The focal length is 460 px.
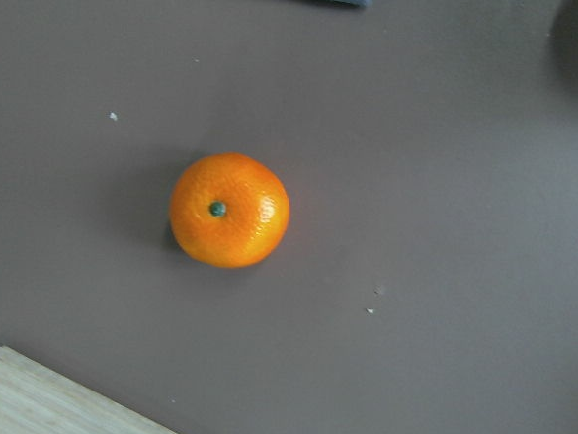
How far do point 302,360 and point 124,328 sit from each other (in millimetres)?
129

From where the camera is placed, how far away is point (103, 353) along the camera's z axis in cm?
32.8

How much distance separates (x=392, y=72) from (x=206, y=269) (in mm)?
184

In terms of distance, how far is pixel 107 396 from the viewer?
0.329 m

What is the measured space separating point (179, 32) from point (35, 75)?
0.361 ft

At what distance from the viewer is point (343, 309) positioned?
311mm

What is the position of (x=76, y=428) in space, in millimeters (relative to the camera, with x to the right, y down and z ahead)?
(-148, 148, 316)

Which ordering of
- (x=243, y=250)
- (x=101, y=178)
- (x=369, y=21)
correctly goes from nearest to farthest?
1. (x=243, y=250)
2. (x=369, y=21)
3. (x=101, y=178)

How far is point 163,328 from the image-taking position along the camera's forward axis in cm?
32.4

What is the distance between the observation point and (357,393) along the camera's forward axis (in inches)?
12.28

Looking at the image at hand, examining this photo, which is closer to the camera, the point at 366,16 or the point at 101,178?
the point at 366,16

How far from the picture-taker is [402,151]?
30.4cm

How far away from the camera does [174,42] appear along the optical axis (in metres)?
0.317

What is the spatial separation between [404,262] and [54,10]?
0.991 ft

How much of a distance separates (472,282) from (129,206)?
0.241 m

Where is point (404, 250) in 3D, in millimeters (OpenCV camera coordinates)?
(77, 23, 306)

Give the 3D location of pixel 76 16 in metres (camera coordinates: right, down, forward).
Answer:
(-0.150, -0.142, 0.323)

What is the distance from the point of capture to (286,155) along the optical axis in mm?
312

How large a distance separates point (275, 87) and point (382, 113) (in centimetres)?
7.5

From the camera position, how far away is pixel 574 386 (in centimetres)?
29.8

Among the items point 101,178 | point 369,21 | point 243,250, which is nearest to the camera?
point 243,250

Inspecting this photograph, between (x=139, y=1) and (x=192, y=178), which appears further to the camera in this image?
(x=139, y=1)
